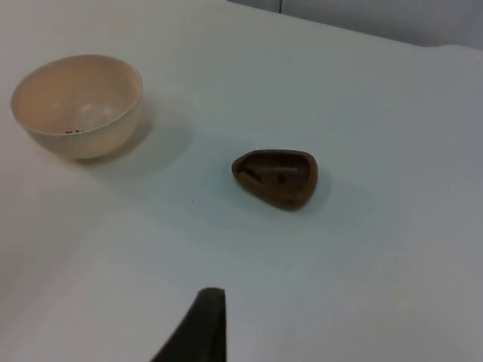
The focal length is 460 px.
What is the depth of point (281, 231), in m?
0.474
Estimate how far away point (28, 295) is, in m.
0.432
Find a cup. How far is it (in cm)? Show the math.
Position in the image: (275, 192)
Edge pixels: (236, 179), (317, 179)
Span in pixels = 317 − 236 = 81 px
Real span ≈ 8.8 cm
Distance = focal length × real span ÷ span in pixels = 460 × 8.8 ÷ 81 = 50.0 cm
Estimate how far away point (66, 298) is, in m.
0.429
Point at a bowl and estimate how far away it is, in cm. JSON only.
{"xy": [76, 120], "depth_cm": 59.0}
